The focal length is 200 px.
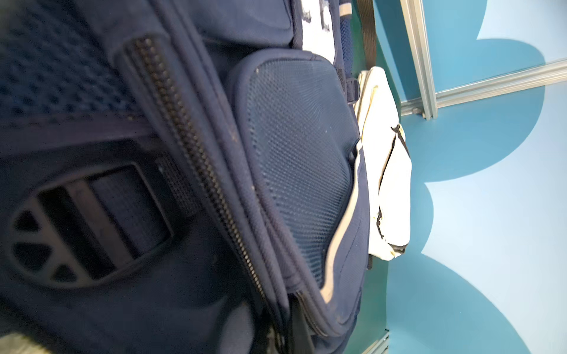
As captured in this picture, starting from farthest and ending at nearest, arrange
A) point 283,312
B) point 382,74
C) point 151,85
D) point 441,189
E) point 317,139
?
point 441,189
point 382,74
point 317,139
point 283,312
point 151,85

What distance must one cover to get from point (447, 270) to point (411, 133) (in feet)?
1.276

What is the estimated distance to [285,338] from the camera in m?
0.073

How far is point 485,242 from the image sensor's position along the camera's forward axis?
1.606 feet

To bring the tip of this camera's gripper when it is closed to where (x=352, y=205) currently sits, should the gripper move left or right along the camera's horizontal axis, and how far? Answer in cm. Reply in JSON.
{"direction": "right", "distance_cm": 4.9}

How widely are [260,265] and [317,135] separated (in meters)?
0.072

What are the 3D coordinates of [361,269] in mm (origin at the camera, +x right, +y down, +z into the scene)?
(58, 58, 142)

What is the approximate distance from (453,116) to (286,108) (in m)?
0.743

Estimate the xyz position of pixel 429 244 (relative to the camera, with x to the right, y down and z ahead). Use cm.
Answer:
(41.3, 16.0, 54.8)

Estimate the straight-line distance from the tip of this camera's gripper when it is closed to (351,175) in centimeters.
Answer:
9.3

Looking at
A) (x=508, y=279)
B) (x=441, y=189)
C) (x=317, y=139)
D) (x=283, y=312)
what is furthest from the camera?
(x=441, y=189)

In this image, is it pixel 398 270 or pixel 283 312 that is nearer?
pixel 283 312

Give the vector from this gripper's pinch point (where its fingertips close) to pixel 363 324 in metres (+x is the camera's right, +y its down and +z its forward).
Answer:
(0.176, 0.232, 0.323)

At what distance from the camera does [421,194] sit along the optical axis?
590 millimetres

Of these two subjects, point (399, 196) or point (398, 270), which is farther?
point (398, 270)

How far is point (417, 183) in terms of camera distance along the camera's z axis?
1.981 feet

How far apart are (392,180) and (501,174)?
1.043ft

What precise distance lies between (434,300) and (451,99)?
0.543 m

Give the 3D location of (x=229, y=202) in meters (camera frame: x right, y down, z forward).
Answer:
(-0.017, 0.007, 0.067)

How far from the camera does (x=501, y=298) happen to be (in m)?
0.455

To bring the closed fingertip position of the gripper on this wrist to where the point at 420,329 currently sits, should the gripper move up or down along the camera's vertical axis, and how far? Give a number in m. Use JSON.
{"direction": "down", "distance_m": 0.315}

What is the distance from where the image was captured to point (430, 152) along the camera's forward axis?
1.987 ft

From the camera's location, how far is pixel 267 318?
0.258ft

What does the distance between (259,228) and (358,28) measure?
42.0cm

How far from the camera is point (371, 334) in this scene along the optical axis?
460mm

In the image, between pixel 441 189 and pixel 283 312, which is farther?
pixel 441 189

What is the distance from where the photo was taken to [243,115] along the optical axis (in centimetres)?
6.7
